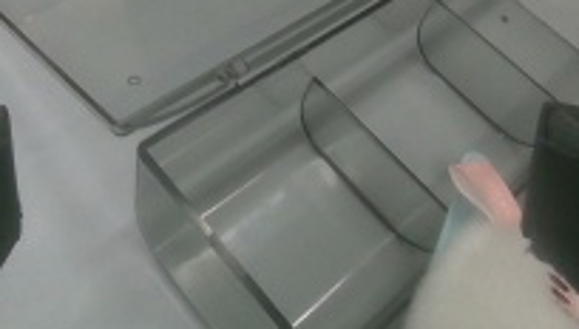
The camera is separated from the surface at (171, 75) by 20 cm.
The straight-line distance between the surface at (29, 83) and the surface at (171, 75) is 4 cm.
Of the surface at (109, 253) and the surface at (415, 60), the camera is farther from the surface at (415, 60).
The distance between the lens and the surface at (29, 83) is 18 cm.
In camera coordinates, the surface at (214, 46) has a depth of 21 cm.
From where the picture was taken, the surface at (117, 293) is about 16 cm away.
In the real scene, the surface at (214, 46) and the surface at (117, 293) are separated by 9 cm, point to point.
